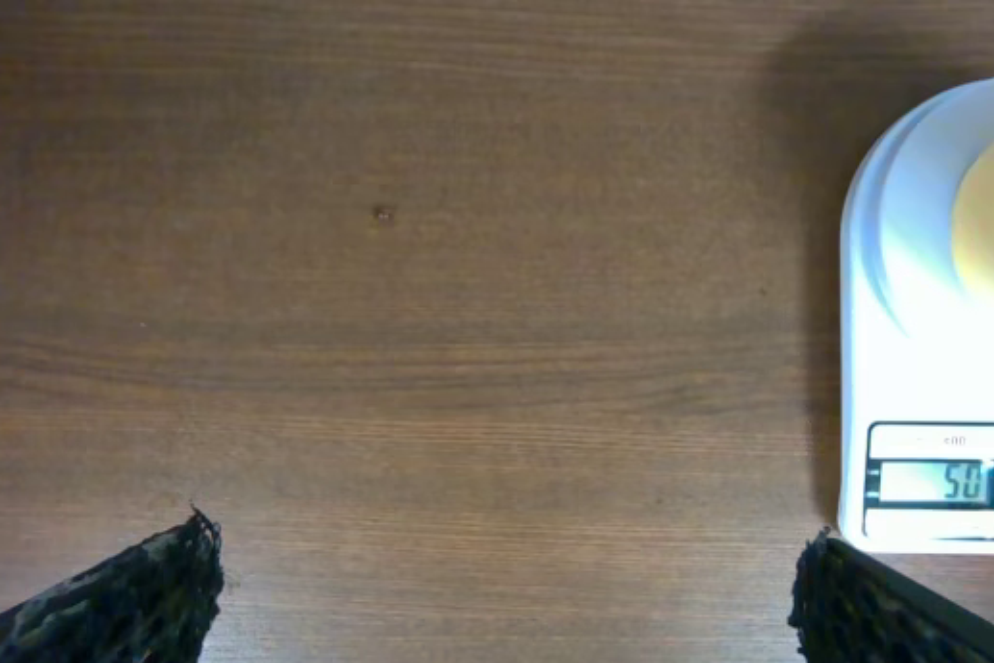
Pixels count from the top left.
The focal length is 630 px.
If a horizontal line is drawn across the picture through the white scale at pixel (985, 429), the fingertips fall below it.
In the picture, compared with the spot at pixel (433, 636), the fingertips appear higher.
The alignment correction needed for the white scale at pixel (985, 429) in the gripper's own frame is 216 millimetres to the right and 88 millimetres down.
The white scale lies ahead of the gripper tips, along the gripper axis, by 170 millimetres.
